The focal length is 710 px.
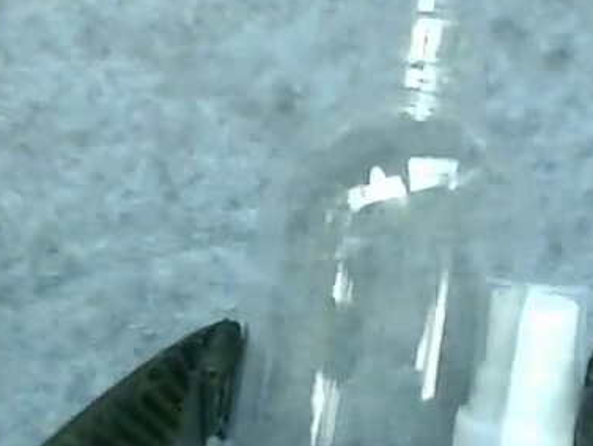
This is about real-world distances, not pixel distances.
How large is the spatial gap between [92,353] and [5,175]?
3.6 cm

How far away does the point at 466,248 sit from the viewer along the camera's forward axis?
131mm

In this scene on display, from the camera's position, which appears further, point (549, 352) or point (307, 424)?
point (307, 424)

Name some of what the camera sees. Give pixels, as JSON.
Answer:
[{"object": "clear bottle", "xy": [372, 287]}]

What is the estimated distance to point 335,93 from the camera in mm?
128

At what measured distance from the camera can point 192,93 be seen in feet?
0.42

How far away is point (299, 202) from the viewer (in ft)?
0.42

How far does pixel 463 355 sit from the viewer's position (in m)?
0.13

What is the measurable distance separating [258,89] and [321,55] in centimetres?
1.3

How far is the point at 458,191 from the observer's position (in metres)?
0.13

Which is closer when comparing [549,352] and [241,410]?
[549,352]

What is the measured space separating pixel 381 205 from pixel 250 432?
0.05 metres

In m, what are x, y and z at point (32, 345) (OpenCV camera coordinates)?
(-0.048, 0.022, 0.130)

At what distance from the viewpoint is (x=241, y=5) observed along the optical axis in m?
0.13

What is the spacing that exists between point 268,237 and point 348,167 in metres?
0.02

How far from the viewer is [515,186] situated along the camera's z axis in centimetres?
13.0

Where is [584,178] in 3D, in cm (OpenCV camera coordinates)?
(5.3, -0.8, 13.0)
